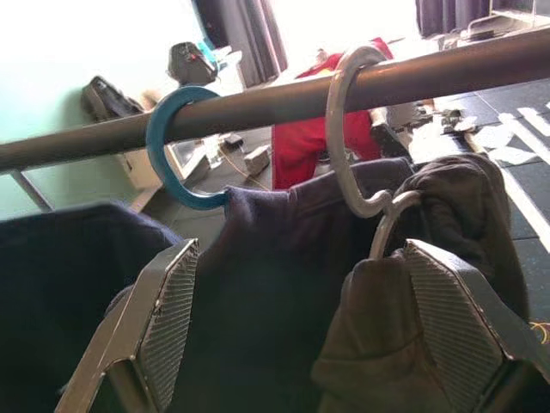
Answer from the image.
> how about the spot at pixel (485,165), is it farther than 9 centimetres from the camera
yep
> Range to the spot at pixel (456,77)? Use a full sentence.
The z-distance from the camera to the spot at pixel (456,77) is 14.9 centimetres.
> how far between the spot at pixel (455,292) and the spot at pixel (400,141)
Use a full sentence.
As the crow flies, the spot at pixel (455,292) to the spot at pixel (400,141) is 102.4 centimetres.
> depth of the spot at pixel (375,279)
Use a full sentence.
From the look of it, the spot at pixel (375,279) is 13.7 centimetres from the camera.
